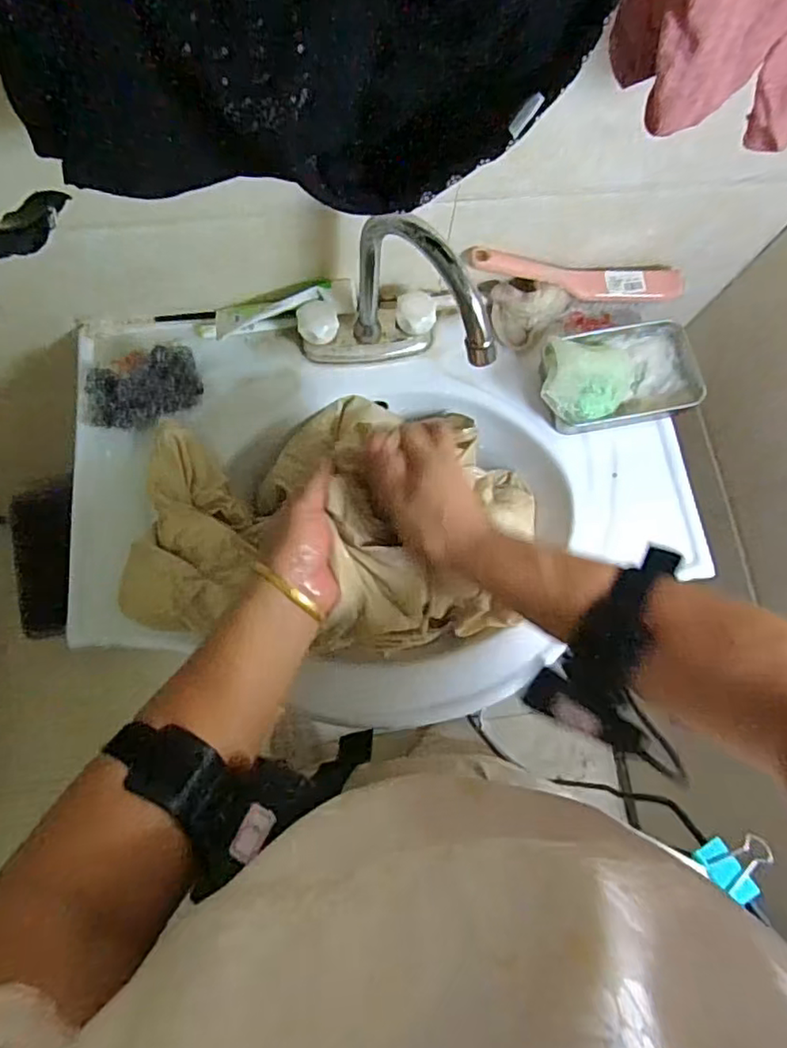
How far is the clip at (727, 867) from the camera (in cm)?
37.2
